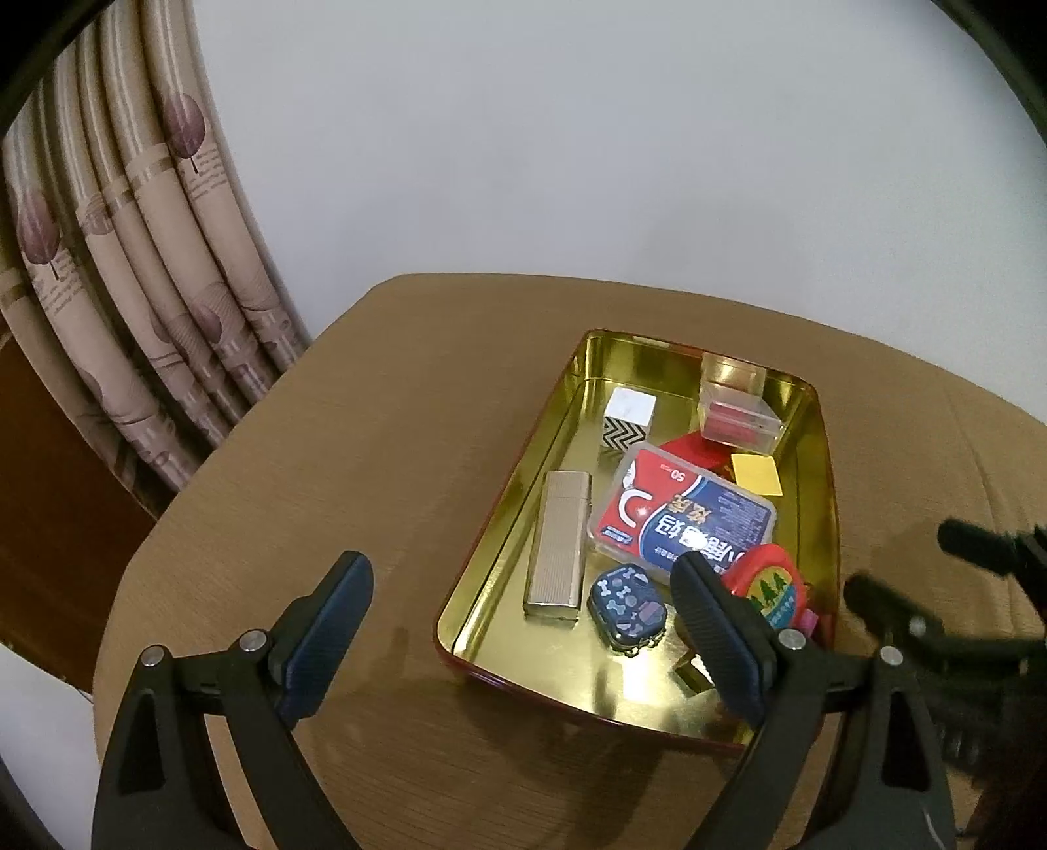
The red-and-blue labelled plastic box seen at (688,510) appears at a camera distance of 19 centimetres.
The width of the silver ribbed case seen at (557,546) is 3 centimetres.
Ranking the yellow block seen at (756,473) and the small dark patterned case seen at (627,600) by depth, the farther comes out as the yellow block.
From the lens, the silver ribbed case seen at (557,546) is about 21 centimetres away.
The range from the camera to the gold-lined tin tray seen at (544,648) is 19 centimetres.
